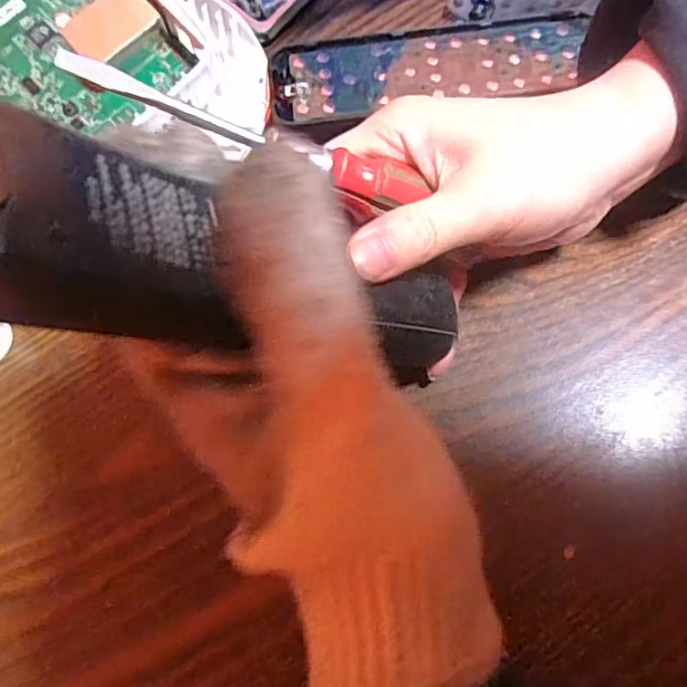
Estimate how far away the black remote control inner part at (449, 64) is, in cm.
26.3
